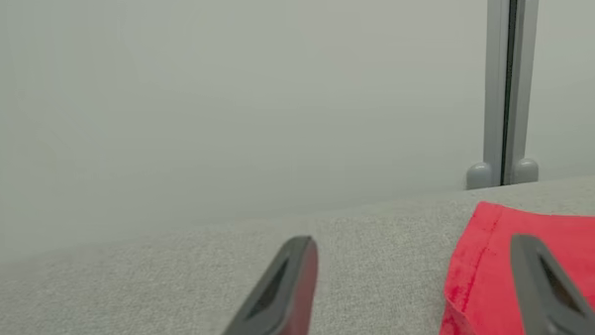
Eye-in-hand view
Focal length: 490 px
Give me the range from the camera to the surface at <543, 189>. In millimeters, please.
The depth is 366 mm.
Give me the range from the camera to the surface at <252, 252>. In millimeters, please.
The depth is 357 mm.
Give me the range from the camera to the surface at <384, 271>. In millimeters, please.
The depth is 296 mm.
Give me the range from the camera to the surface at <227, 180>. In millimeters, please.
The depth is 738 mm.
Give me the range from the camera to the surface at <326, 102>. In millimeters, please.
The depth is 680 mm.
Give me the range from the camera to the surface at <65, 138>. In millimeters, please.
The depth is 724 mm.
